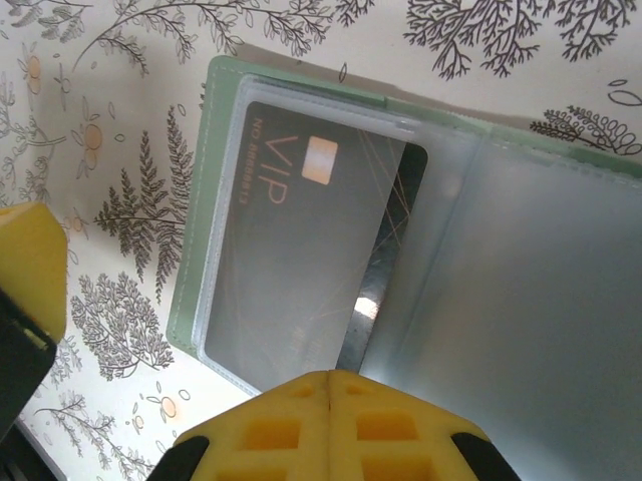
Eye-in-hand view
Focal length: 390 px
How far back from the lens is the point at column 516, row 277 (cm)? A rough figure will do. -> About 9 cm
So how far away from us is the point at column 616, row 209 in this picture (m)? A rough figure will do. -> About 0.08 m
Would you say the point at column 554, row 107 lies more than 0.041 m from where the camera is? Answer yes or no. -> Yes
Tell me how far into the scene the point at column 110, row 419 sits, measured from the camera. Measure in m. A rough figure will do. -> About 0.19 m
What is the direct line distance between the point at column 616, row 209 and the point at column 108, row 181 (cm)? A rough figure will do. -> About 18 cm
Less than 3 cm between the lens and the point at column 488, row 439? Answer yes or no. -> No
